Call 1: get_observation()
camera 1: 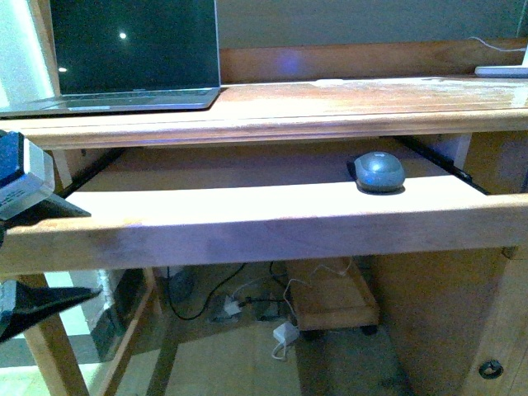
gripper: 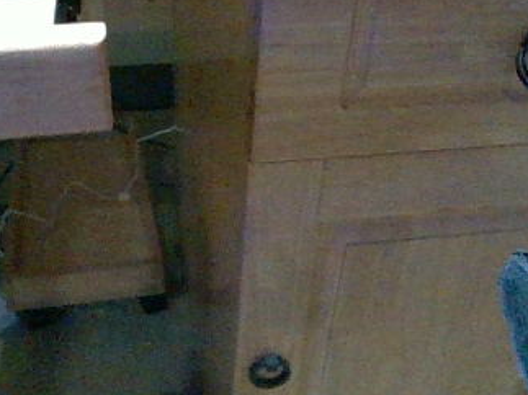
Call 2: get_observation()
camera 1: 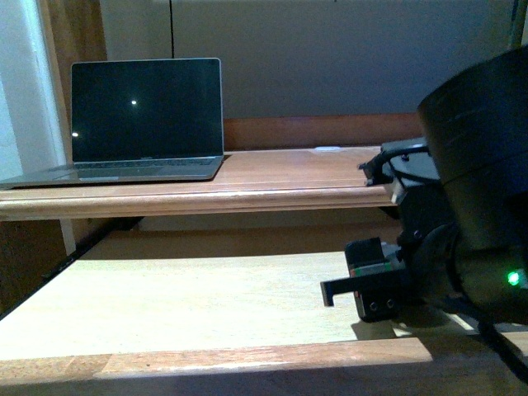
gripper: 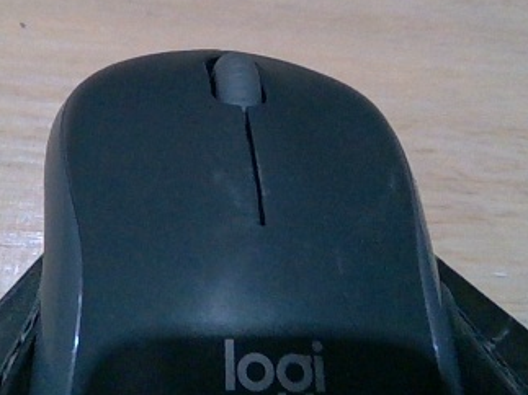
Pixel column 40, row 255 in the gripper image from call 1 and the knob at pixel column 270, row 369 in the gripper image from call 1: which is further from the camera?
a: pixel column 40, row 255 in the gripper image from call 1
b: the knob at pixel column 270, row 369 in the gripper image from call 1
a: pixel column 40, row 255 in the gripper image from call 1
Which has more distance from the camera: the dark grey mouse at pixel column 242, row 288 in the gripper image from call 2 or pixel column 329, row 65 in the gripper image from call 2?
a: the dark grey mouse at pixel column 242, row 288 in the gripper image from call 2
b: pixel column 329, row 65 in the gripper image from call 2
b: pixel column 329, row 65 in the gripper image from call 2
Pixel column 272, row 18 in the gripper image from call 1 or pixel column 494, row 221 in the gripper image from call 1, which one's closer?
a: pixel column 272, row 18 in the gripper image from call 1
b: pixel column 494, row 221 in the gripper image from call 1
a: pixel column 272, row 18 in the gripper image from call 1
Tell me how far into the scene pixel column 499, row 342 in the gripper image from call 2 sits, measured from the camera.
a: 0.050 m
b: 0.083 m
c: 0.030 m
b: 0.083 m
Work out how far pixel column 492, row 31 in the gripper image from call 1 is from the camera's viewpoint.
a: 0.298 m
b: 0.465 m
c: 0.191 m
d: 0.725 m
b: 0.465 m
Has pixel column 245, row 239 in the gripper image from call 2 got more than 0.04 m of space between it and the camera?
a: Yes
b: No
a: Yes
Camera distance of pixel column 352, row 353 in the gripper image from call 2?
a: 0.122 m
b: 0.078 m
b: 0.078 m
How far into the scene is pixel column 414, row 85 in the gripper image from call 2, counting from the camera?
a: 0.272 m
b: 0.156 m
b: 0.156 m
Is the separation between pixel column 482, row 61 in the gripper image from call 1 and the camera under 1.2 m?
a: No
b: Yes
b: Yes
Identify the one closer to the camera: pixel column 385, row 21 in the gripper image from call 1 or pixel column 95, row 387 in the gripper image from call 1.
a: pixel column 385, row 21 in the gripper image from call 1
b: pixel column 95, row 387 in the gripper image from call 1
a: pixel column 385, row 21 in the gripper image from call 1
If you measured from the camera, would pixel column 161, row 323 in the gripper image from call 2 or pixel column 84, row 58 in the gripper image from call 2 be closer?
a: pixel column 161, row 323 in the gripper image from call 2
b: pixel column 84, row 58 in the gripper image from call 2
a: pixel column 161, row 323 in the gripper image from call 2
